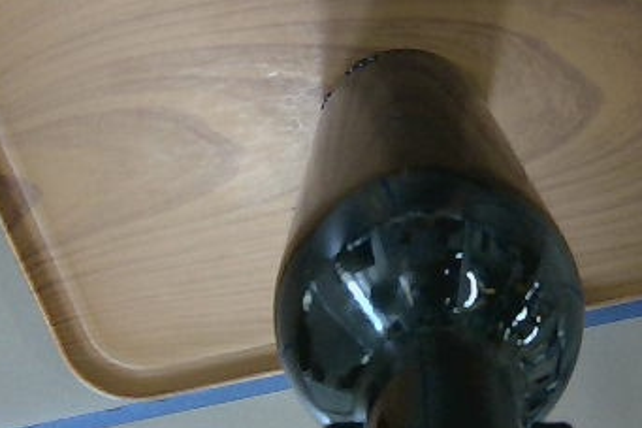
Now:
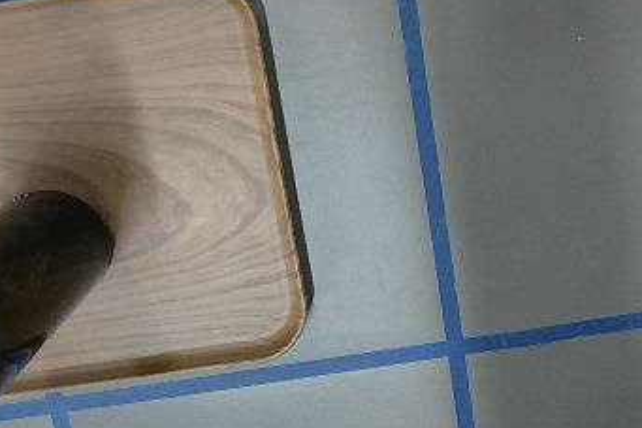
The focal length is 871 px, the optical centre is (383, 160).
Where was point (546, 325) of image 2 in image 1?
out of view
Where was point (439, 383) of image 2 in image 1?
out of view
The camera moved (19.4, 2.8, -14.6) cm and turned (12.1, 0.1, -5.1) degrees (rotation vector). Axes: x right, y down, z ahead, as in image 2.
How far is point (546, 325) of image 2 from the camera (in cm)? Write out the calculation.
Same point in image 1: out of view, so can't triangulate
Estimated depth ≈ 51.0 cm
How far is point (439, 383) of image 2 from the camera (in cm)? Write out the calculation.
Same point in image 1: out of view, so can't triangulate
Estimated depth ≈ 51.8 cm
